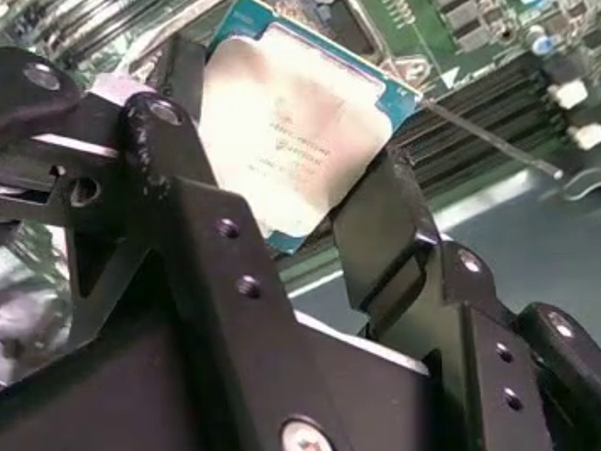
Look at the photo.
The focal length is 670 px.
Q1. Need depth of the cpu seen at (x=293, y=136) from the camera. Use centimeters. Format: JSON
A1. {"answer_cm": 14.3}

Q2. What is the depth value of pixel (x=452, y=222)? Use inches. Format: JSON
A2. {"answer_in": 11.2}

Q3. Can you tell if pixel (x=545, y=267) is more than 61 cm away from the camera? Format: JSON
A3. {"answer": false}

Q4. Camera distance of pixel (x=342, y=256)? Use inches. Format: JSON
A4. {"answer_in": 5.8}

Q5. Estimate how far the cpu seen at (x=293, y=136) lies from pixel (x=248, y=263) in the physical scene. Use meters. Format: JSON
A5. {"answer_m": 0.065}

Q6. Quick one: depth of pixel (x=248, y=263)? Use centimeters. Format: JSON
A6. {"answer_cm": 8.3}

